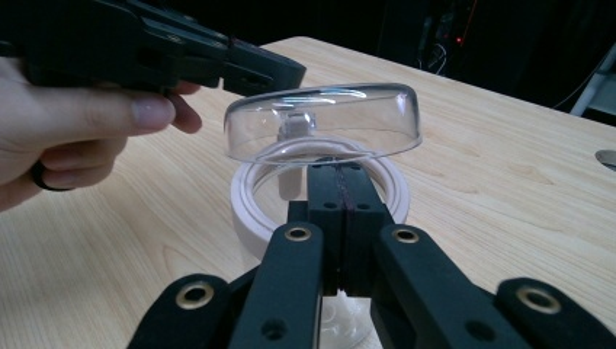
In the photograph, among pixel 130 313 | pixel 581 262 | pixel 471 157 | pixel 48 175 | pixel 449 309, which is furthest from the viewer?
pixel 471 157

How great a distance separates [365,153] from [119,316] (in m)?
0.178

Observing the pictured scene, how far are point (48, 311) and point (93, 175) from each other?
0.092m

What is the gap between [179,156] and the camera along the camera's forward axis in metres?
0.316

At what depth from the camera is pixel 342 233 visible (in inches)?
3.26

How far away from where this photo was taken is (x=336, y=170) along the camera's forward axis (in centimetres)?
10.5

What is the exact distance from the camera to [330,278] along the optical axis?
0.083 meters

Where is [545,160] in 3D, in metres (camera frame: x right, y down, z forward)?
(0.240, -0.014, 0.315)

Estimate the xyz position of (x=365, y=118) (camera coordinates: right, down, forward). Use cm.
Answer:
(2.0, -1.9, 10.9)

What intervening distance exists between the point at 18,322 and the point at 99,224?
3.01 inches

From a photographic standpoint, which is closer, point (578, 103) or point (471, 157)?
point (471, 157)

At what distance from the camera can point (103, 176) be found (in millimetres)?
179

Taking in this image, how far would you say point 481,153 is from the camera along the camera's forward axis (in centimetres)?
32.5

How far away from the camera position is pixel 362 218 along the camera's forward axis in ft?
0.260

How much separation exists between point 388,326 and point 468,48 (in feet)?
5.885

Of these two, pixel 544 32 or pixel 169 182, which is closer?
pixel 169 182

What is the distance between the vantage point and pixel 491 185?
0.932 ft
